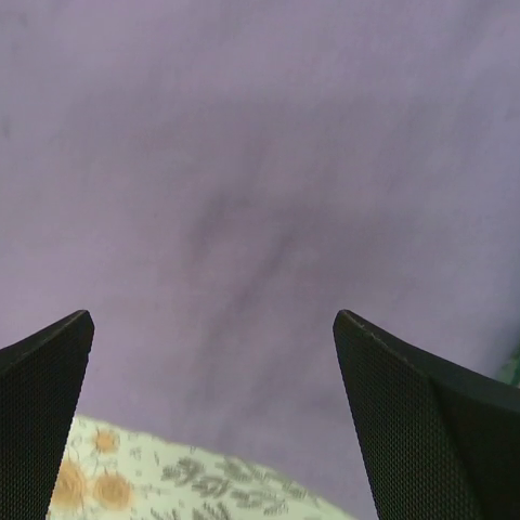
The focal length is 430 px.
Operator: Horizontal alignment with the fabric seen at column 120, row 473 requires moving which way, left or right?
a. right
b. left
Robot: b
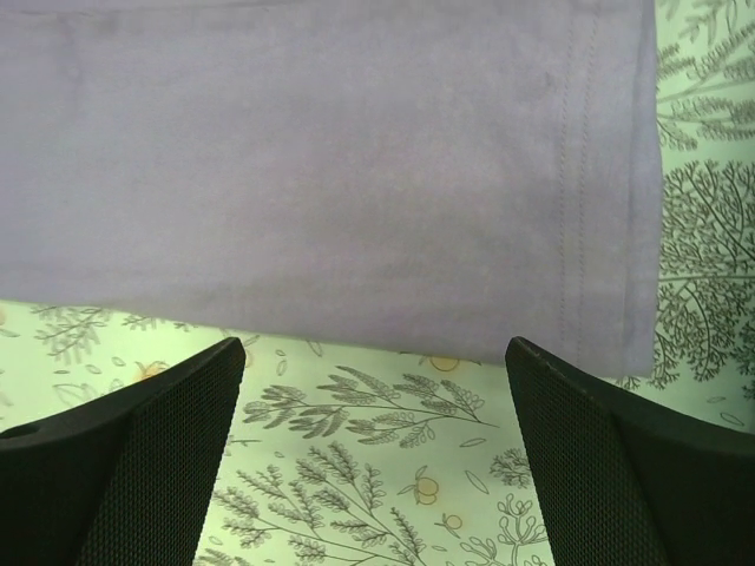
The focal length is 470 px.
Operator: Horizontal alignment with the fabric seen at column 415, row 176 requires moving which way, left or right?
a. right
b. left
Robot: a
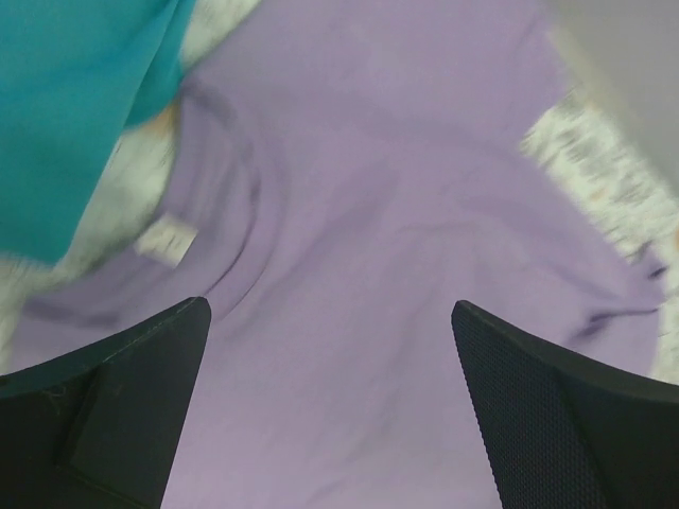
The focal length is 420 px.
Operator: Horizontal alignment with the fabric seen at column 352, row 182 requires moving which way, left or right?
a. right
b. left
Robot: a
